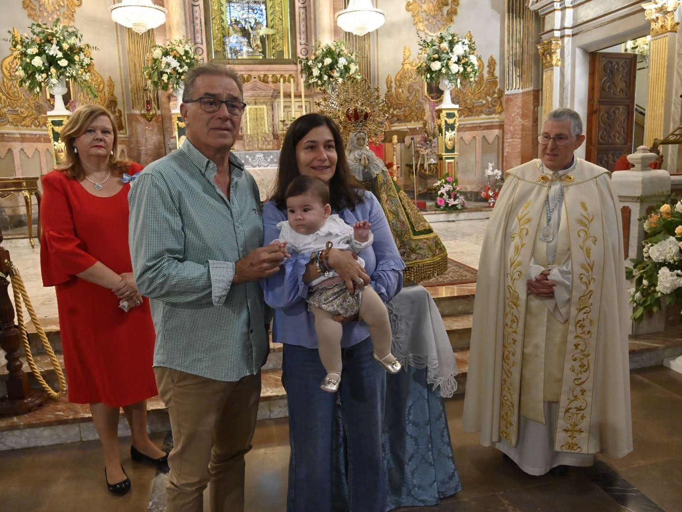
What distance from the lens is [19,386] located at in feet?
11.0

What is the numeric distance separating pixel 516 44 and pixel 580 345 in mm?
9868

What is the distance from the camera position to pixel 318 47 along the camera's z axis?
10.4 metres

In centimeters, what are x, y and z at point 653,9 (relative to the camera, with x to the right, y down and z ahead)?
(471, -371, 799)

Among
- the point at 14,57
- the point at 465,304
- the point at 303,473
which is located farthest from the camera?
the point at 14,57

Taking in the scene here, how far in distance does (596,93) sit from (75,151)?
1009 cm

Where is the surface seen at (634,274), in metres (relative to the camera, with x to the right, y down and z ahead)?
(2.33, 0.15, 4.20)

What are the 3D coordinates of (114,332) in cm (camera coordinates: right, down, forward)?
(-109, 37, 255)

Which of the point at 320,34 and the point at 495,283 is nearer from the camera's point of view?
the point at 495,283

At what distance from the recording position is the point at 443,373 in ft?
8.02

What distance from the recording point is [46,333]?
393cm

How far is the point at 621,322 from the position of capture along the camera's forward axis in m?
2.66

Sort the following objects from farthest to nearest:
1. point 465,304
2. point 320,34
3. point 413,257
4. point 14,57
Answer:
1. point 320,34
2. point 14,57
3. point 465,304
4. point 413,257

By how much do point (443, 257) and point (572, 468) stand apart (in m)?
1.43

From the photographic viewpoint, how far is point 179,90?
29.2 ft

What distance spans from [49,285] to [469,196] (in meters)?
10.3

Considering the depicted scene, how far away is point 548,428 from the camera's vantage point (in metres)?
2.74

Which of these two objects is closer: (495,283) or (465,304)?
(495,283)

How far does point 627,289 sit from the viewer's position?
451 cm

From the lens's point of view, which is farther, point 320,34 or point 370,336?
point 320,34

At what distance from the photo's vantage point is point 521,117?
10920 millimetres

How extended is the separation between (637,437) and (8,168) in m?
9.90

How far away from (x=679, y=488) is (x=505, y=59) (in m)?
10.1
